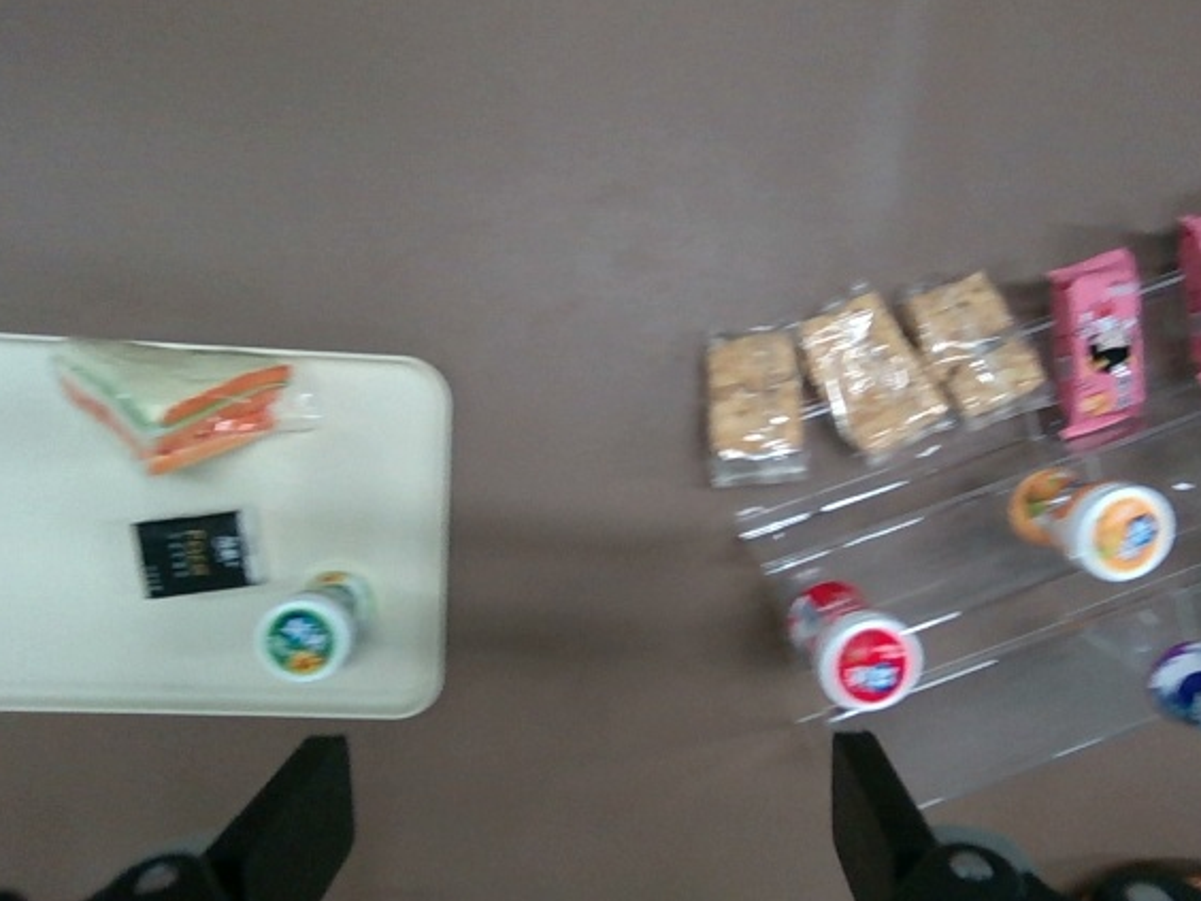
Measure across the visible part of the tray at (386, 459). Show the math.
Actual size ≈ 26.8 cm
Opposite edges: (198, 715), (206, 349)
Size in the image = √((206 − 198)² + (715 − 349)²) = 366 px
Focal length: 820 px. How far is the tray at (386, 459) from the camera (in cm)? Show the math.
Depth = focal length × actual size / size in the image = 820 × 26.8 / 366 = 60.0 cm
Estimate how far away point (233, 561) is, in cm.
55.9
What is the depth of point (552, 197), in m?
0.577
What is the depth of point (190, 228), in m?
0.559
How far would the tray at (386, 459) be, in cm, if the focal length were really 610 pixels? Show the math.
Depth = focal length × actual size / size in the image = 610 × 26.8 / 366 = 44.7 cm
